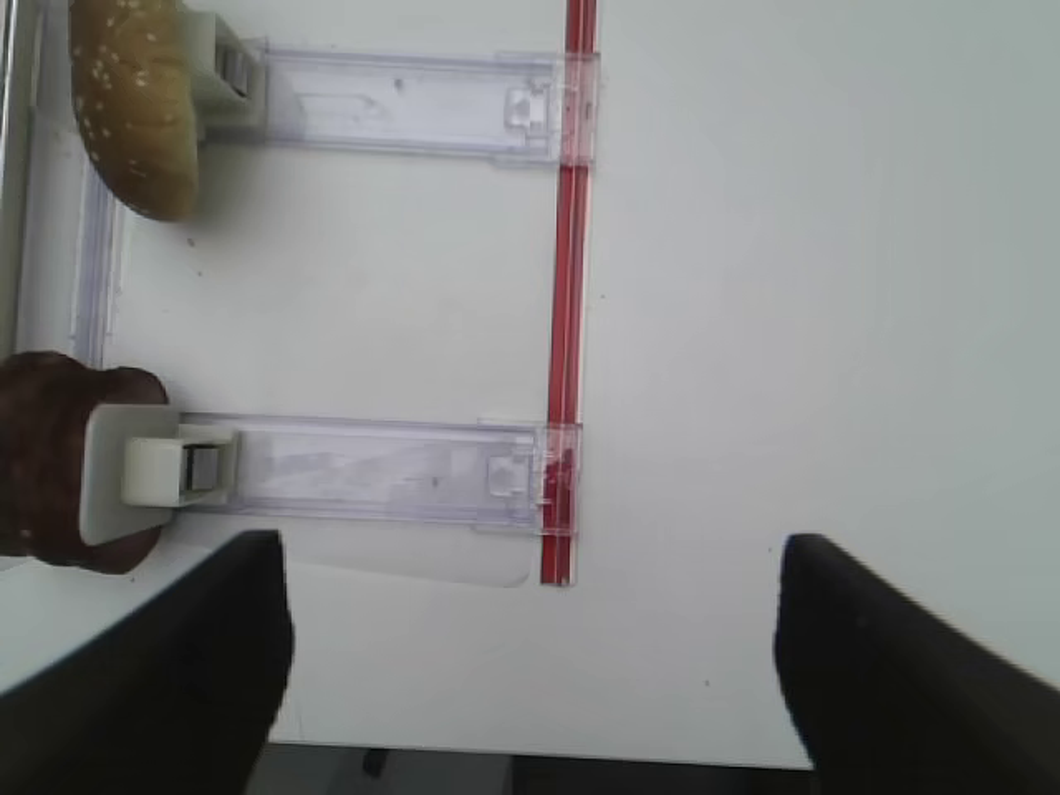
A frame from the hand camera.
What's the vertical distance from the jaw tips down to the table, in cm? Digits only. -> 16.2
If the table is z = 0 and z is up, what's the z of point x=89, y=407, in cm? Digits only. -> 5.1
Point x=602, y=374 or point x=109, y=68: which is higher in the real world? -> point x=109, y=68
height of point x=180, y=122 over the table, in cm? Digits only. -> 6.5
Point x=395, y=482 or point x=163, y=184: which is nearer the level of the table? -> point x=395, y=482
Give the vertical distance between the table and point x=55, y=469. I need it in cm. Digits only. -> 5.6
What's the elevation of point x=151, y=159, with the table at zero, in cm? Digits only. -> 6.0
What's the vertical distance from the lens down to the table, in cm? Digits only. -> 28.3
